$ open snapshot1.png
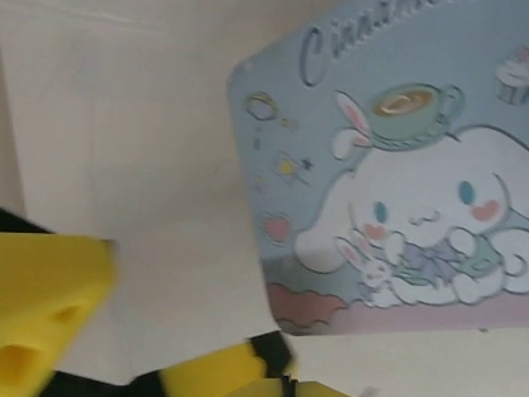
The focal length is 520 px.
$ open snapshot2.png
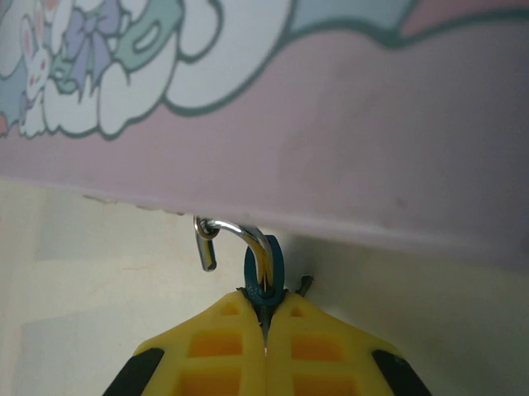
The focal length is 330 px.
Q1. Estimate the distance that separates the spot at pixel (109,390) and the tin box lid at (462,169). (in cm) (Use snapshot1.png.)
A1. About 16.0 centimetres

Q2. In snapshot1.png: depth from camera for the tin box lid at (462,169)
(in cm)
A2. About 17.1 centimetres

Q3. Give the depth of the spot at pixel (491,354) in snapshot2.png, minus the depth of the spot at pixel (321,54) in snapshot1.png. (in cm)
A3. -13.3 centimetres

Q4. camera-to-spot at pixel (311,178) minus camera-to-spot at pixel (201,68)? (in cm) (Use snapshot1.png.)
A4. About -16.5 centimetres

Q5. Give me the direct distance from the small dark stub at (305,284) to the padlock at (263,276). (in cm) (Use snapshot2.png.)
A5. About 2.4 centimetres

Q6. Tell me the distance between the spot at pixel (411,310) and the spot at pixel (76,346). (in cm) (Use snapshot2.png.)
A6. About 21.5 centimetres

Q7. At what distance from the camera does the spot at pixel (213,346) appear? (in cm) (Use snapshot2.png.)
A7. About 7.2 centimetres

